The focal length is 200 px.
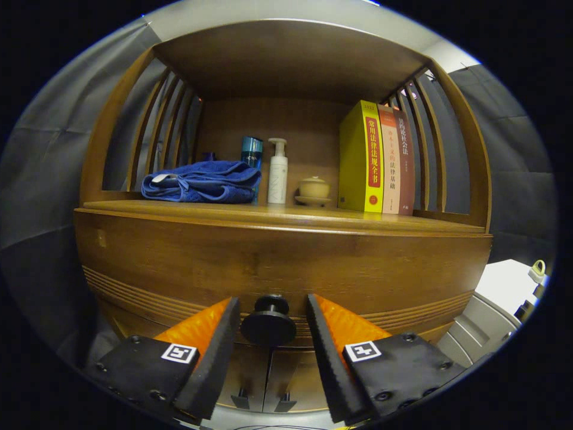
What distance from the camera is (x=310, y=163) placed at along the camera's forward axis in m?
0.507

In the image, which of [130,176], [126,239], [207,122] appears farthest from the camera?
[207,122]

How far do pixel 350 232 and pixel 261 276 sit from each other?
0.079 metres

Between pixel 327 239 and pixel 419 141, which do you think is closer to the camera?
pixel 327 239

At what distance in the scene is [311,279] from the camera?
14.5cm

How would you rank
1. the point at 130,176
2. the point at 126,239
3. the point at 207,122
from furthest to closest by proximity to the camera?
the point at 207,122 > the point at 130,176 > the point at 126,239

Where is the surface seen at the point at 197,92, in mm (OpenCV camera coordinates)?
(-255, -426, 430)

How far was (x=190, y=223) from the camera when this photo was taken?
0.467 feet

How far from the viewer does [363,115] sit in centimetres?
34.1

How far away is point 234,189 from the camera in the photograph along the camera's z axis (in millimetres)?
273

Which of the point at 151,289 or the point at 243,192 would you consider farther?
the point at 243,192

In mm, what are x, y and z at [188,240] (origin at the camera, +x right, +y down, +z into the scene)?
(-78, 23, 142)

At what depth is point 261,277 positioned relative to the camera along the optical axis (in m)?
0.144

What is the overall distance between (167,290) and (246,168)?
0.276 metres

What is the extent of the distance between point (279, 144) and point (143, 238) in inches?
16.20

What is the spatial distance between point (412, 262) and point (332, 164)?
1.369 feet

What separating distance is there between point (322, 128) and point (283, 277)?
1.664ft

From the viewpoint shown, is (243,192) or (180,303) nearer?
(180,303)

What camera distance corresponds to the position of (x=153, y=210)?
14.5cm

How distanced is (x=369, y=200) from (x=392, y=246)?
8.79 inches

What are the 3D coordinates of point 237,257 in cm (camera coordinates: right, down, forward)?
(-3.8, 3.7, 14.3)

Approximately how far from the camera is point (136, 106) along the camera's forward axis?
59.4 centimetres

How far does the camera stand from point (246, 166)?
0.353 m
